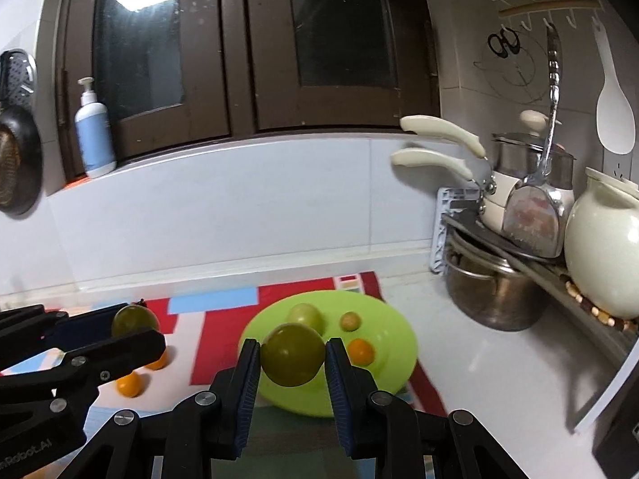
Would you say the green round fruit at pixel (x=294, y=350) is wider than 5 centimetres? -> No
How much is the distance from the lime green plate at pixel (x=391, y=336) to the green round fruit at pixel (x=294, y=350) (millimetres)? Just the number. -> 262
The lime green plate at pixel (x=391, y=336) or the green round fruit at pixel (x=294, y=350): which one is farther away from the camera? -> lime green plate
